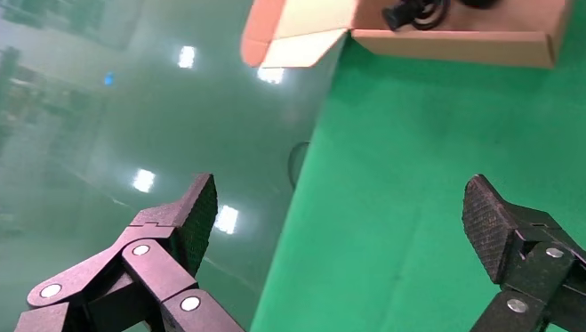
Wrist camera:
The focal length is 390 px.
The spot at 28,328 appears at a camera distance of 8.3 centimeters.
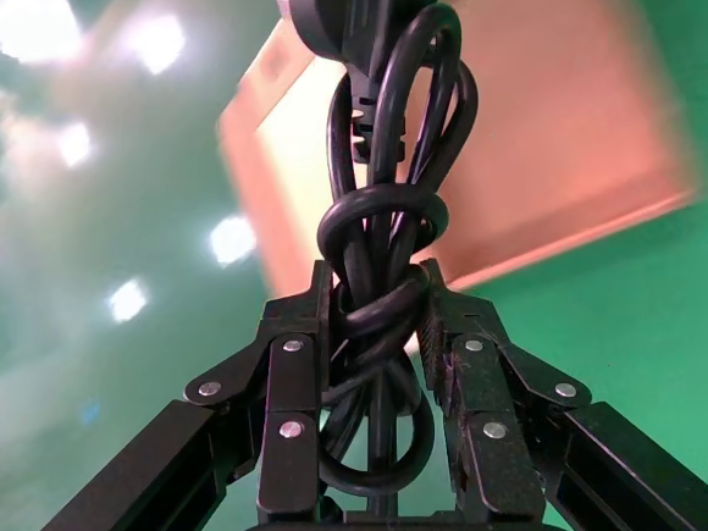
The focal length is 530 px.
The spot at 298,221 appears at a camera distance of 55.0 centimeters.
